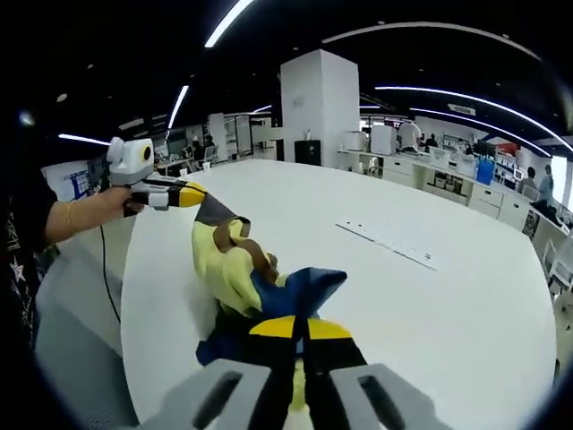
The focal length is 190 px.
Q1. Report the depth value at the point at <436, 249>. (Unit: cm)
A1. 37.1cm

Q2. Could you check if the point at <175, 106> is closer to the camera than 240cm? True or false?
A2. false

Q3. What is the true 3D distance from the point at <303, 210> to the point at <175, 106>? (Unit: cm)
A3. 589.6cm

